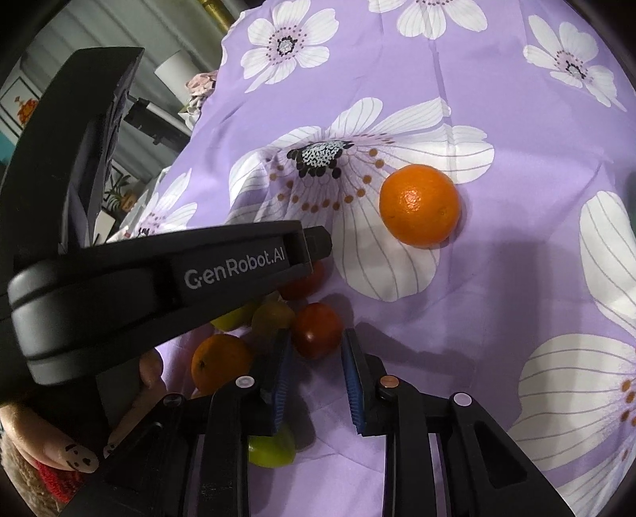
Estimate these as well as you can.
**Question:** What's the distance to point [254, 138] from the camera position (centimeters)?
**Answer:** Approximately 27.0 cm.

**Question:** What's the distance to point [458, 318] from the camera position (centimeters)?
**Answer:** Approximately 10.8 cm.

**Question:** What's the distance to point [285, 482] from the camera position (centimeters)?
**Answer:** Approximately 10.1 cm.

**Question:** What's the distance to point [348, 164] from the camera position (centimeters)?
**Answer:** Approximately 15.4 cm.

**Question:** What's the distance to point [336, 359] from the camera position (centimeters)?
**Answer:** Approximately 12.6 cm.

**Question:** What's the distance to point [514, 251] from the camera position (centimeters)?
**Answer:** Approximately 10.2 cm.

